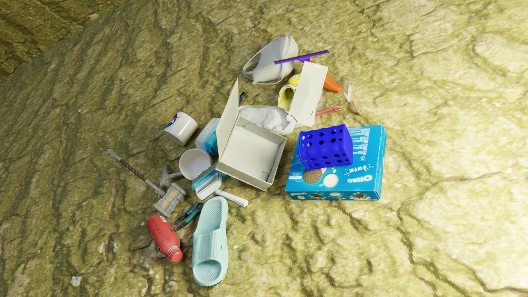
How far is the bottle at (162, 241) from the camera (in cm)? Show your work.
Opposite edges: (152, 216), (179, 261)
Actual size across the view ~ 15.4 cm
Apparent size = sqrt((179 - 152)**2 + (261 - 216)**2) = 52 px
Focal length ~ 380 px
Distance from the camera = focal length * actual size / apparent size = 380 * 15.4 / 52 = 112.5 cm
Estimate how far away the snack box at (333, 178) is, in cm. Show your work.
Opposite edges: (291, 162), (383, 162)
Actual size across the view ~ 24.0 cm
Apparent size = 383 - 291 = 92 px
Distance from the camera = focal length * actual size / apparent size = 380 * 24.0 / 92 = 99.1 cm
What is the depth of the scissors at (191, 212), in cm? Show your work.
Opposite edges: (174, 230), (212, 195)
Actual size across the view ~ 15.8 cm
Apparent size = sqrt((212 - 174)**2 + (230 - 195)**2) = 52 px
Distance from the camera = focal length * actual size / apparent size = 380 * 15.8 / 52 = 115.5 cm
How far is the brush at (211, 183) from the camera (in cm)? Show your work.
Opposite edges: (196, 196), (226, 174)
Actual size across the view ~ 11.3 cm
Apparent size = sqrt((226 - 196)**2 + (196 - 174)**2) = 37 px
Distance from the camera = focal length * actual size / apparent size = 380 * 11.3 / 37 = 116.1 cm
